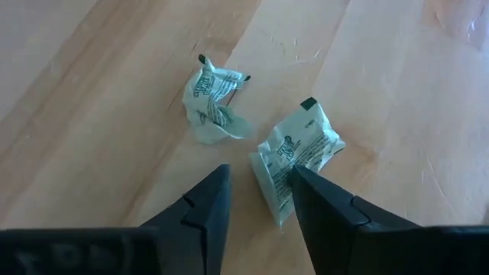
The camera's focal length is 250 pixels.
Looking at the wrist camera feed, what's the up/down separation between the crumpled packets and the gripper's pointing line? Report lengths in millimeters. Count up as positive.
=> 8
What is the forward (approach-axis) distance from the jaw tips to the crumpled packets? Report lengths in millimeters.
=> 6
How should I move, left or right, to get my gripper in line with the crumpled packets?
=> right
